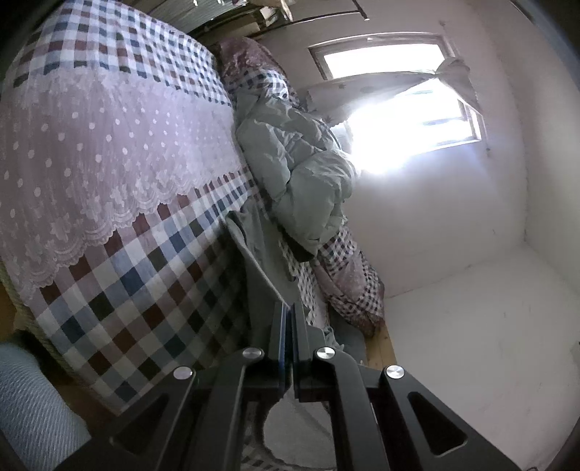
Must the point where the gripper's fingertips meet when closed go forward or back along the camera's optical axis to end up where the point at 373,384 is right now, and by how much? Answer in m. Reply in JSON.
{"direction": "back", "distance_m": 0.066}

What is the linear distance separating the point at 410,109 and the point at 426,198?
0.704 meters

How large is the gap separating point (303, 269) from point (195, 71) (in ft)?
2.832

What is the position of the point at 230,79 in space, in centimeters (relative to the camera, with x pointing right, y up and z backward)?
(-21.8, 68.1, -66.7)

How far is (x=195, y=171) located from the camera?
1.202 feet

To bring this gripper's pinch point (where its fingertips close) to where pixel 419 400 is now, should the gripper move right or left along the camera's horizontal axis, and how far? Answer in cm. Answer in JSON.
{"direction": "right", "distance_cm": 4.4}

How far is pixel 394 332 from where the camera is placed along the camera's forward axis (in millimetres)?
1506

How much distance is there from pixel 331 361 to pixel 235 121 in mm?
823

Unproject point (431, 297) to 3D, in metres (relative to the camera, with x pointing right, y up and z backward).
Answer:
(1.268, -0.397, -1.607)

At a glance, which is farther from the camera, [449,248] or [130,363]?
[449,248]

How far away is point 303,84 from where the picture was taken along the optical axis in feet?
3.803

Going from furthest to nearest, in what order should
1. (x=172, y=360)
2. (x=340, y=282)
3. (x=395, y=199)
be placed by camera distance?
(x=395, y=199)
(x=340, y=282)
(x=172, y=360)

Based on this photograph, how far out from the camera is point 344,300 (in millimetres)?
1285

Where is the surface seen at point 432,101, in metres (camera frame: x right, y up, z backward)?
(1.130, 1.155, -1.139)

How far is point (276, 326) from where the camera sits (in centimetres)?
9.7

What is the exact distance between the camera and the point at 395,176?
138.7 centimetres

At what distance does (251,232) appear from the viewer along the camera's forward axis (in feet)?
1.787

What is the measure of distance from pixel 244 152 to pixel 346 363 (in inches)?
28.31

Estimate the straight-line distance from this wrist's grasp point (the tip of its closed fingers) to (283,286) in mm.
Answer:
545

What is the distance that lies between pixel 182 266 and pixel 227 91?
30.53 inches

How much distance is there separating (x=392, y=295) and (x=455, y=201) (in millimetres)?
1014

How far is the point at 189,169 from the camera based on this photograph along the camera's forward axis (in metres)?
0.338

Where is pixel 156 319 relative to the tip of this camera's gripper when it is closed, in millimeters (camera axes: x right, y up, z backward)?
(-152, -45, -92)

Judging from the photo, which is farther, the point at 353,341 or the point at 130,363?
the point at 353,341

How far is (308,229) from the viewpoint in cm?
73.1

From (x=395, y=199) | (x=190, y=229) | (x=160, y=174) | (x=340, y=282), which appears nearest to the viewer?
(x=160, y=174)

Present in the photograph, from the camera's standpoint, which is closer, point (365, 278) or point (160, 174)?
point (160, 174)
